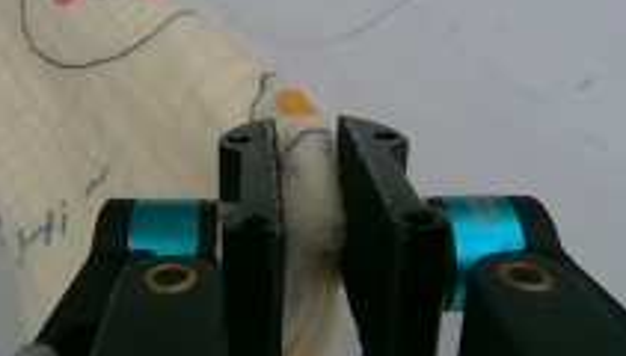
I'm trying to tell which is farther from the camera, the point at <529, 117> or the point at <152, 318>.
The point at <529, 117>.
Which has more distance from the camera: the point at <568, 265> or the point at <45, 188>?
The point at <45, 188>.
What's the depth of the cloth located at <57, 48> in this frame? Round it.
~14 centimetres.
